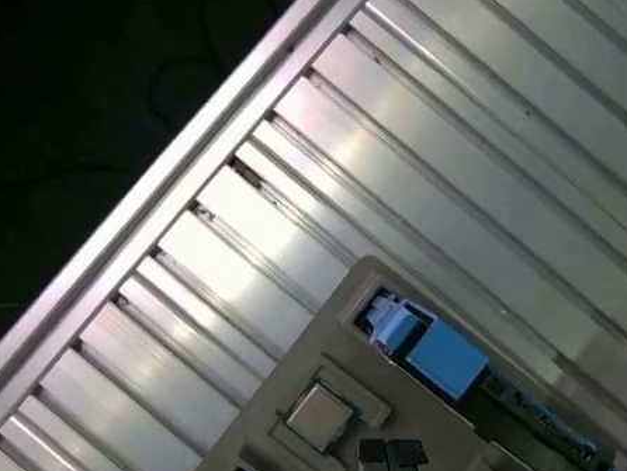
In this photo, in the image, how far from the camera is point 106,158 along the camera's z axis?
122.4 cm

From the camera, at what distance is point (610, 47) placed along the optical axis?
381 millimetres

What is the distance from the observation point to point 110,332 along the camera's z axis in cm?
37.9

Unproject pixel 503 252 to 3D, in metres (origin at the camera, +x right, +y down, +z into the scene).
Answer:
(0.130, 0.012, 0.374)

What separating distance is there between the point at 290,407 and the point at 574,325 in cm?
20.0

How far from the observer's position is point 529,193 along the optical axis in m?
0.376

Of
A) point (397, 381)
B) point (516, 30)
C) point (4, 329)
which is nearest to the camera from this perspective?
point (397, 381)

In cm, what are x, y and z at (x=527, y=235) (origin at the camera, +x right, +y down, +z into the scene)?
(14.7, 0.0, 37.4)

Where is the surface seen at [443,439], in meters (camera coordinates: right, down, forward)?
(0.086, 0.134, 0.358)

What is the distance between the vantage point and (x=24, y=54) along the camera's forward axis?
123.7cm

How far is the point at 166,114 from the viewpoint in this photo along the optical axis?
1226 millimetres

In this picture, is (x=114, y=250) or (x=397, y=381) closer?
(x=397, y=381)

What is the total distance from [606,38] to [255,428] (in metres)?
0.361

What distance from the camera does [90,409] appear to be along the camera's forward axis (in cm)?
37.6

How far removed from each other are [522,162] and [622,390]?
0.560ft

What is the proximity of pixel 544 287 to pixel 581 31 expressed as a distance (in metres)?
0.183

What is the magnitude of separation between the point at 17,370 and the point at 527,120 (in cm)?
38.6

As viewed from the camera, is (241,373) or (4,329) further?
(4,329)

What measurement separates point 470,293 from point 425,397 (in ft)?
0.249

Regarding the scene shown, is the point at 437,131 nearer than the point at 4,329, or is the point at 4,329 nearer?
the point at 437,131

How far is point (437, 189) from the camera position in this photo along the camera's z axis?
0.379 meters

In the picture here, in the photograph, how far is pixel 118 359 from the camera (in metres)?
0.378

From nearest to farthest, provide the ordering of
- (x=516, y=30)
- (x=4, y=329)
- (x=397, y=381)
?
(x=397, y=381) → (x=516, y=30) → (x=4, y=329)
